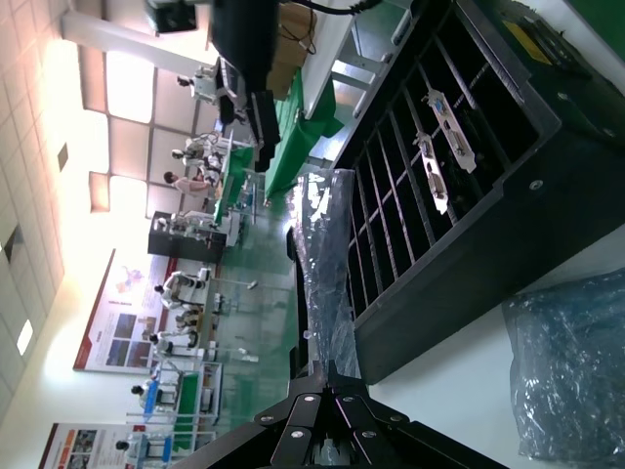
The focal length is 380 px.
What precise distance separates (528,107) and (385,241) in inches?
11.42

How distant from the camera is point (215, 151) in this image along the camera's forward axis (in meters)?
5.74

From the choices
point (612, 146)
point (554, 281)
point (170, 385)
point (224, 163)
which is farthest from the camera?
point (170, 385)

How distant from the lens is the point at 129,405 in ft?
21.91

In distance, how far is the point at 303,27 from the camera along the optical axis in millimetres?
1774

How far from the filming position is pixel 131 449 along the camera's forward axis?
5.64 meters

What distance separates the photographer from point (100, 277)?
7.77 meters

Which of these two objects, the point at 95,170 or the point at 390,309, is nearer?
the point at 390,309

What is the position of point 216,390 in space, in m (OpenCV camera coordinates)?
(-1.542, 2.598, 6.290)

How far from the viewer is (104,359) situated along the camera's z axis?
22.901ft

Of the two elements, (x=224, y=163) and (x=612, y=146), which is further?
(x=224, y=163)

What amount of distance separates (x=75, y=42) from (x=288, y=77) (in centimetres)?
523.4

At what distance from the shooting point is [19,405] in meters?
6.16

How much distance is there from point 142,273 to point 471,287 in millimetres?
8573

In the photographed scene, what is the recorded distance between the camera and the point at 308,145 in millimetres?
1784

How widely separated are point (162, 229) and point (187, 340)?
2179 millimetres

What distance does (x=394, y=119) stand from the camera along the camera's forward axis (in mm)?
567

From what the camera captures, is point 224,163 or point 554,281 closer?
point 554,281

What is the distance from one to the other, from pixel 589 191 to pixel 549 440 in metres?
0.24

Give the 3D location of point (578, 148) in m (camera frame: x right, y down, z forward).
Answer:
(0.198, -0.062, 0.279)

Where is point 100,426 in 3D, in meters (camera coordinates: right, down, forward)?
(-3.503, 3.235, 6.328)

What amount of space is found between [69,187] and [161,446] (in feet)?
15.38

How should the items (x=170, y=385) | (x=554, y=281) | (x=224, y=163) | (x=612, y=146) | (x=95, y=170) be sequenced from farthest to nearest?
(x=95, y=170), (x=170, y=385), (x=224, y=163), (x=554, y=281), (x=612, y=146)
